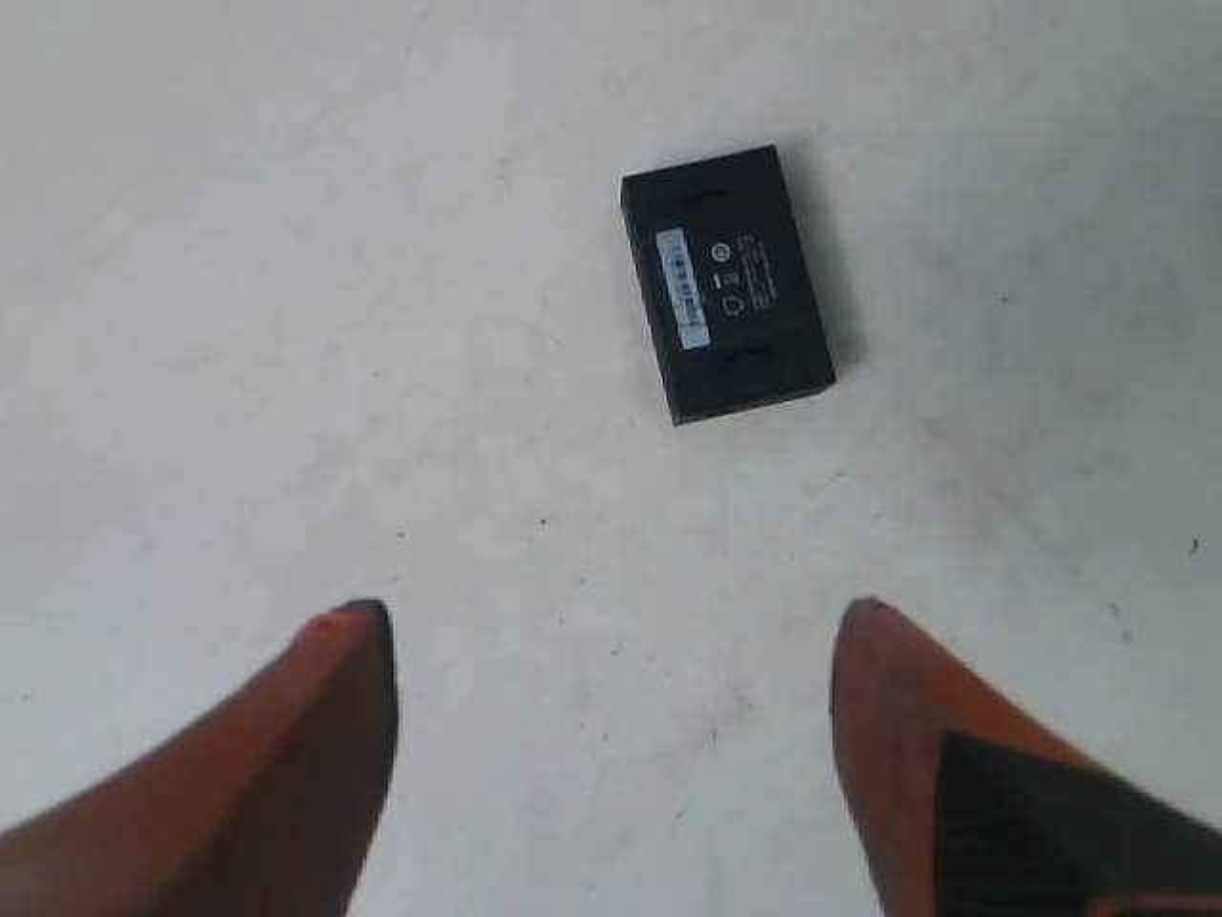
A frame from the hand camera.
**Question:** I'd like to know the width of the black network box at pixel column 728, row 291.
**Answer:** 5.4 cm.

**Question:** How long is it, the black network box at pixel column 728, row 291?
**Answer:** 8.3 cm.

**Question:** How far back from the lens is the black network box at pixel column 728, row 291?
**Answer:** 30.4 cm.

